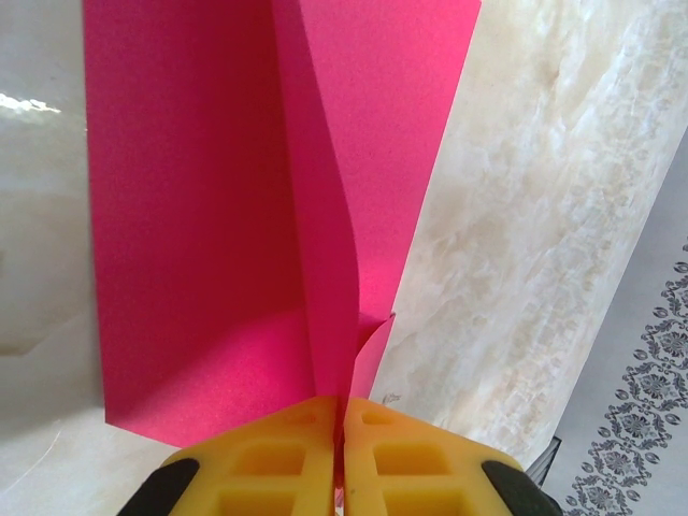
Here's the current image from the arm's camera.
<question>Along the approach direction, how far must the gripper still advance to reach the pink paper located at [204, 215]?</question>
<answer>0.5 inches</answer>
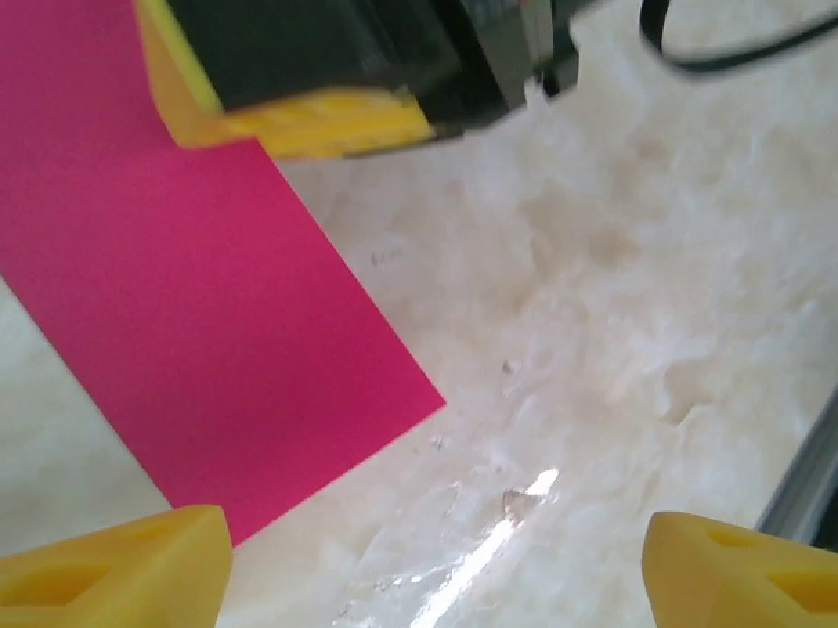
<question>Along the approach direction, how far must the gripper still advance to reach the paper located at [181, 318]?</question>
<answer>4.0 inches</answer>
